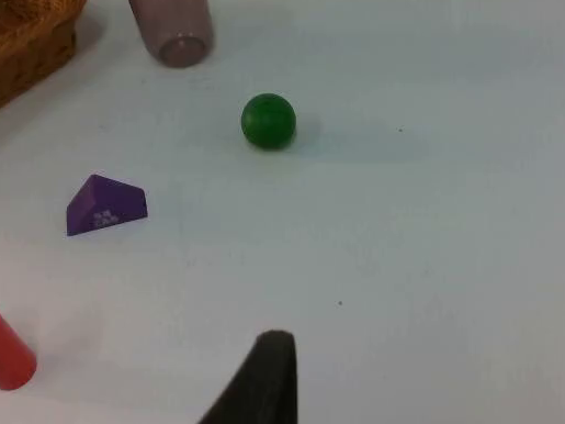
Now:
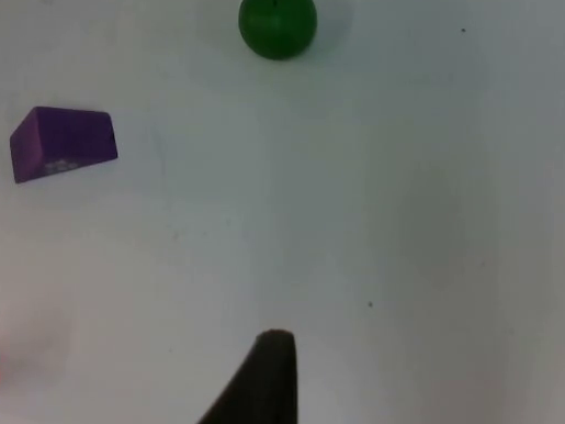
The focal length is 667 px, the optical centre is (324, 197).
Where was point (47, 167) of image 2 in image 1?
[95, 217]
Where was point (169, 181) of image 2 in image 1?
[185, 229]
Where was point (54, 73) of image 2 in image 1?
[104, 167]
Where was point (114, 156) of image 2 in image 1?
[145, 216]
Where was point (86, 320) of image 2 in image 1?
[113, 325]
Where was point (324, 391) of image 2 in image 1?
[303, 366]
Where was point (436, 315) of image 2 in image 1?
[391, 307]
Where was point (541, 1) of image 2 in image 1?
[453, 112]
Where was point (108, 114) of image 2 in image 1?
[143, 190]
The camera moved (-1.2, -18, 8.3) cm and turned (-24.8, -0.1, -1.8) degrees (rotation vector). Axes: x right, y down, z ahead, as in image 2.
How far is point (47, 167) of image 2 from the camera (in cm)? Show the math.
Match in image 1: (95, 217)
Lens distortion: small
Corrected for the turn = (95, 217) rotated by (24.8, 0.1, 1.8) degrees = (80, -95)
Disparity in y = -95 - 167 = -262 px
Pixels from centre = -95 - 197 = -292 px
Depth = (focal length × move down - pixels from centre × move ahead) / disparity = (667 × (-18) - (-292) × 8.3) / (-262) = (-12006 - (-2423.6)) / (-262) = -9582.4 / (-262) = 36.6 cm
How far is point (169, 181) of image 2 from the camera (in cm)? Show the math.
Match in image 1: (185, 229)
Lens distortion: small
Corrected for the turn = (185, 229) rotated by (24.8, 0.1, 1.8) degrees = (179, -78)
Disparity in y = -78 - 181 = -259 px
Pixels from centre = -78 - 197 = -275 px
Depth = (focal length × move down - pixels from centre × move ahead) / disparity = (667 × (-18) - (-275) × 8.3) / (-259) = (-12006 - (-2282.5)) / (-259) = -9723.5 / (-259) = 37.5 cm
